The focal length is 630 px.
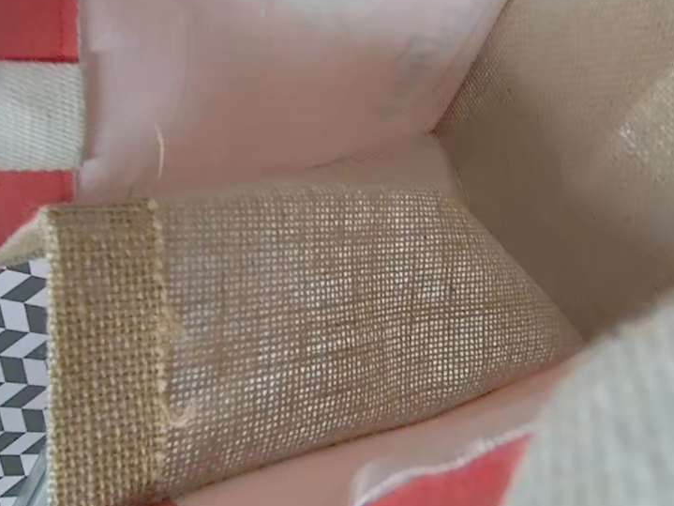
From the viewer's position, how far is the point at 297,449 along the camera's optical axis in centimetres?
20.1

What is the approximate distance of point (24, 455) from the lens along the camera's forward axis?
1.939 feet

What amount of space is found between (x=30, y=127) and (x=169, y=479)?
4.11 inches

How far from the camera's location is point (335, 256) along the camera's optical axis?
206 mm

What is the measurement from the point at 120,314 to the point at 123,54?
0.07 meters

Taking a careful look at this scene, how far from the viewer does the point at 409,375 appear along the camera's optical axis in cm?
22.0

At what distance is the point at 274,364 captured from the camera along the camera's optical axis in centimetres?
19.6

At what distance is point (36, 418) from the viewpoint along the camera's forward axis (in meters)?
0.58

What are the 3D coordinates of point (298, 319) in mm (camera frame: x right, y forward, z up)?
(-13, 200, -19)

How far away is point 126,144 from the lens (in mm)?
200

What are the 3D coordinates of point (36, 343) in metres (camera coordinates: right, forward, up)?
(-0.267, 0.537, -0.074)

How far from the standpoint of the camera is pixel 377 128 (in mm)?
278

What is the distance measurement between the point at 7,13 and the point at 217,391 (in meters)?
0.12

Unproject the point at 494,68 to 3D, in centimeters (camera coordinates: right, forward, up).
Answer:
(6.8, 28.4, 7.7)

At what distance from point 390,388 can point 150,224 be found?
0.10 m

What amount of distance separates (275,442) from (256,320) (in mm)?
36

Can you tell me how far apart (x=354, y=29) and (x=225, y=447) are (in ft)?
0.47

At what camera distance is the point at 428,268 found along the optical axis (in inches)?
8.74
